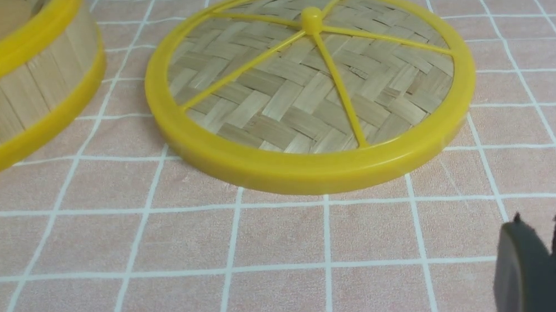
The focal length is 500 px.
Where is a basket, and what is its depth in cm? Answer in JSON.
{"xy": [42, 54], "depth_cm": 30.1}
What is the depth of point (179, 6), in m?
0.458
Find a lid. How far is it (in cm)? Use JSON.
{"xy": [307, 74], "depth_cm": 33.5}
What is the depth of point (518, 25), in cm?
43.0
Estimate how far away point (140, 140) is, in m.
0.325
